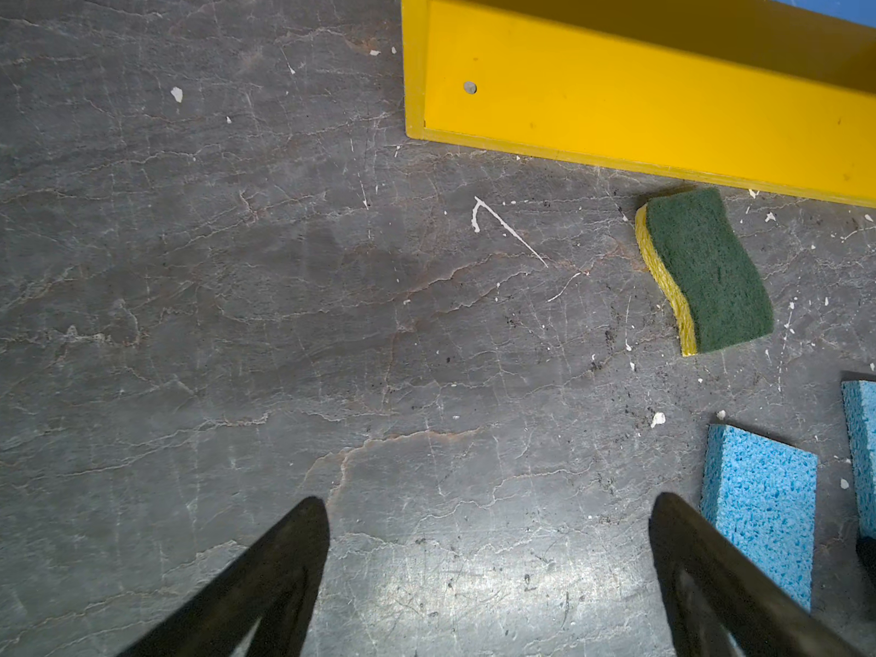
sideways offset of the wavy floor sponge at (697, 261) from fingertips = Right 14.9 cm
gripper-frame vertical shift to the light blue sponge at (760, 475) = Down 11.6 cm
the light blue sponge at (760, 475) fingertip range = 24.5 cm
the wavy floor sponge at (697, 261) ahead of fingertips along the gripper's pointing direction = 19.0 cm
